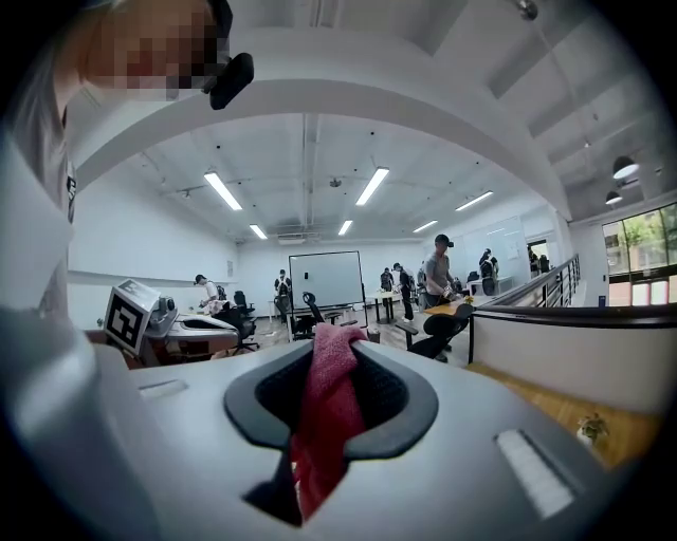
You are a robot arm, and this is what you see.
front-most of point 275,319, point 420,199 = Point 420,199
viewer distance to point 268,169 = 2.75m
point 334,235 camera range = 5.97m
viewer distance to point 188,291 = 3.05m
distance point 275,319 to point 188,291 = 3.13m
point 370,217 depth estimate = 5.87m
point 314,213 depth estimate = 5.13m
